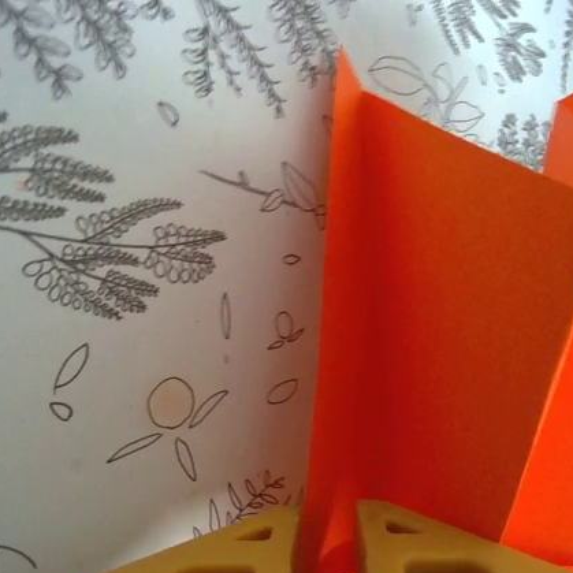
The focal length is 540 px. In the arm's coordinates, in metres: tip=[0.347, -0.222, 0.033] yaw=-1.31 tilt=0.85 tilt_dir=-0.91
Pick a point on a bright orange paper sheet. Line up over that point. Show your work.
Bright orange paper sheet: at (502, 397)
Where the gripper would land: (328, 528)
Gap right in the image ~ 0.009 m
Gap up in the image ~ 0.027 m
Image right, in the arm's axes = (cos(yaw), sin(yaw)) = (cos(-1.31), sin(-1.31)) = (0.258, -0.966)
Image up, in the arm's axes = (-sin(yaw), cos(yaw)) = (0.966, 0.258)
Move = gap right * image right + gap up * image up = 0.009 * (0.258, -0.966) + 0.027 * (0.966, 0.258) = (0.028, -0.002) m
New position = tip + move = (0.347, -0.222) + (0.028, -0.002) = (0.375, -0.224) m
Length of the move = sqrt(0.028**2 + (-0.002)**2) = 0.028 m
Already lined up (within 0.02 m)? 0.028 >= 0.02, so no
